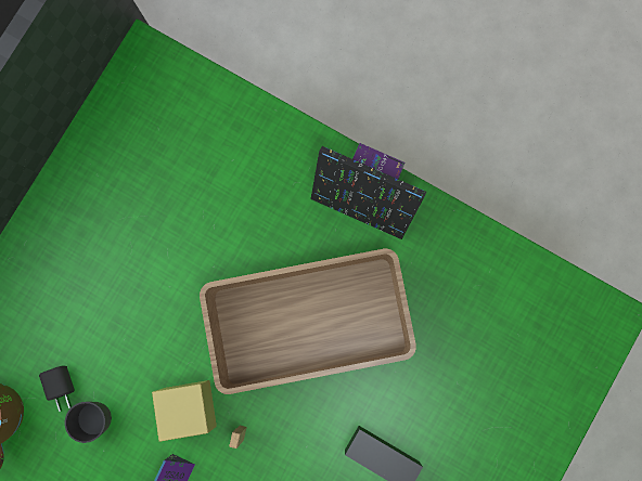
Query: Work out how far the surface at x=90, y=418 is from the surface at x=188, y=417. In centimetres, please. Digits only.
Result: 15
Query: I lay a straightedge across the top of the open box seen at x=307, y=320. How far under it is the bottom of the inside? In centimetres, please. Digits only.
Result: 7
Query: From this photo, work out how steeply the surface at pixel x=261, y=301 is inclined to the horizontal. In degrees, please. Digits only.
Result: 0
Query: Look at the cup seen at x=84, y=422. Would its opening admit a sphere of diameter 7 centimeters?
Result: No.
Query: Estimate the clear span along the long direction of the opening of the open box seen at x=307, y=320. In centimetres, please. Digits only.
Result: 23
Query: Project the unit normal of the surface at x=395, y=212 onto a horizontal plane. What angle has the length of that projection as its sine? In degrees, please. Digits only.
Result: 74
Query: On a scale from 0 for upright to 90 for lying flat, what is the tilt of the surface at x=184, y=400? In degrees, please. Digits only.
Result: 90
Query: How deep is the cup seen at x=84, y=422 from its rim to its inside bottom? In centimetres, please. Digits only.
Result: 3
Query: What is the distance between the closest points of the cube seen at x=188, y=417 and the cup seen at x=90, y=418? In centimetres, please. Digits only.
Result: 7
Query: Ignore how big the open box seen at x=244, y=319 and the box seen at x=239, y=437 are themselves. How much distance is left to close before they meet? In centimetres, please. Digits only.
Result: 5
